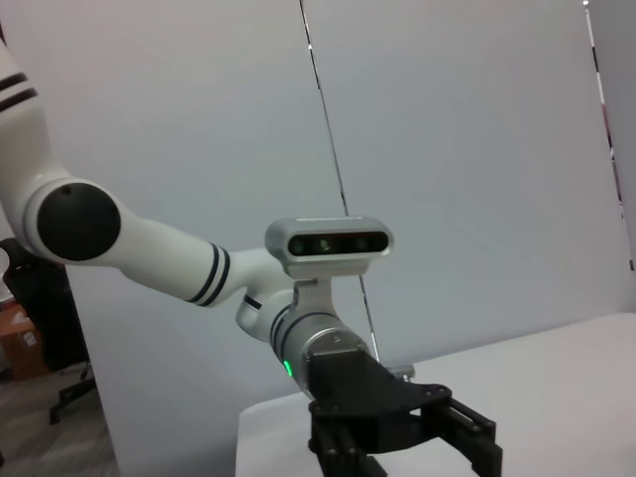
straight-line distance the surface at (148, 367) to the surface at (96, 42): 17.5 inches
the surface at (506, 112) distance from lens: 34.4 inches
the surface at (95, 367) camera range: 33.1 inches
